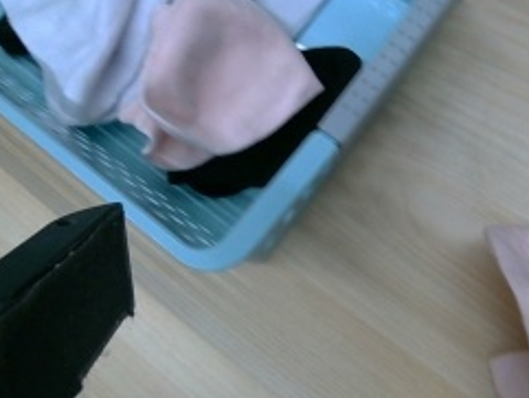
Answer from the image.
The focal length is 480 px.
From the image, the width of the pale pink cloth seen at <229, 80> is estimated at 8.5 cm.
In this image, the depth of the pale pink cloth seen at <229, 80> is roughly 23.8 cm.
